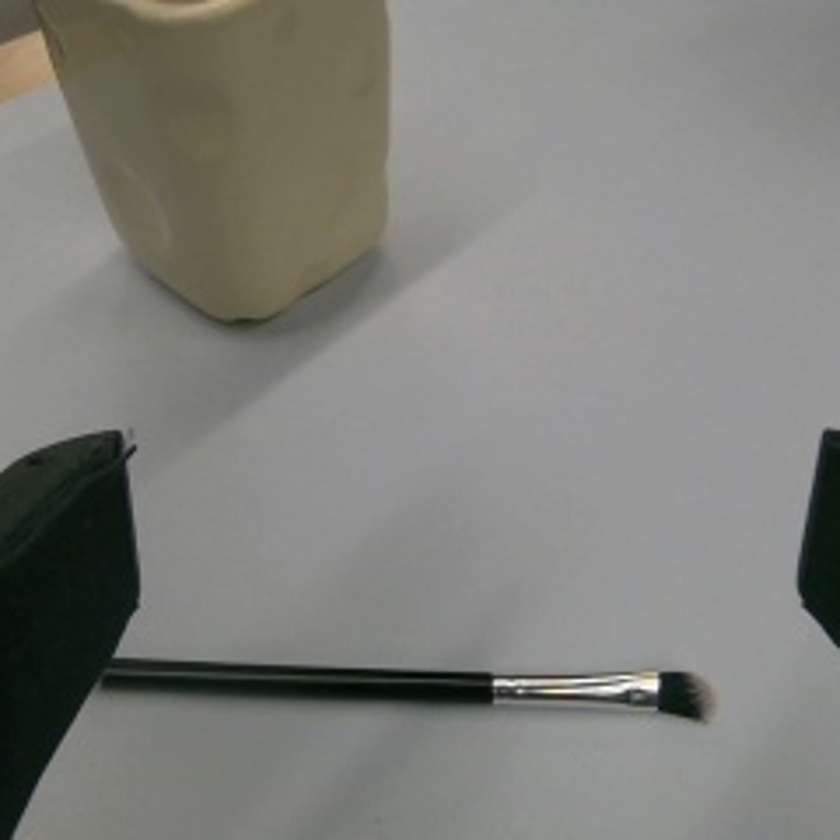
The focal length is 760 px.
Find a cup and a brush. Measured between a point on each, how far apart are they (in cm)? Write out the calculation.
Cup: at (243, 141), depth ≈ 20.2 cm
Brush: at (418, 687), depth ≈ 18.5 cm
Gap across the image ≈ 14.7 cm
Depth gap = 20.2 − 18.5 = 1.7 cm
Distance = √(gap across the image² + depth gap²) = √(14.7² + 1.7²) = 14.8 cm
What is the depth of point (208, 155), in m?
0.203
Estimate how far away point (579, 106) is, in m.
0.347
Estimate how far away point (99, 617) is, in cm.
8.3
